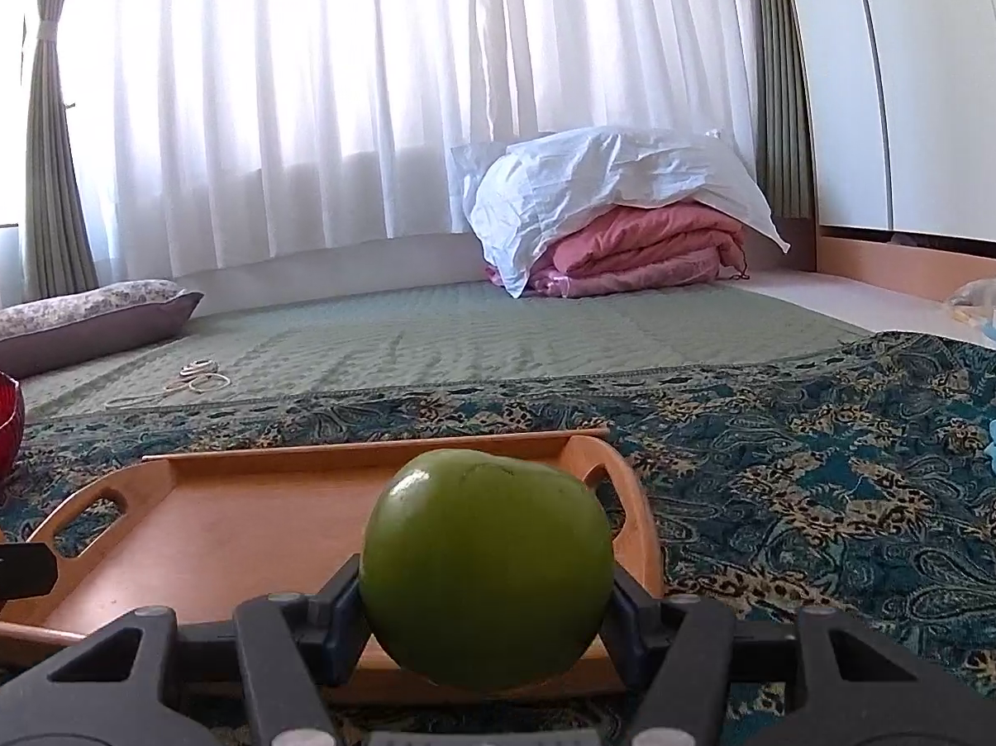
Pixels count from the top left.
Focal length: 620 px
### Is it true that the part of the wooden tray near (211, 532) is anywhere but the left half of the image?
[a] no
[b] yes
a

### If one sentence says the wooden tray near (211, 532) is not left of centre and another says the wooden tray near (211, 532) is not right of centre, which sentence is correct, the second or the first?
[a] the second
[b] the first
a

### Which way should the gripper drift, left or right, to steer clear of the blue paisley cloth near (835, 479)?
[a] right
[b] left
b

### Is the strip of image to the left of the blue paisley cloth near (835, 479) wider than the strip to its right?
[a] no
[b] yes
b

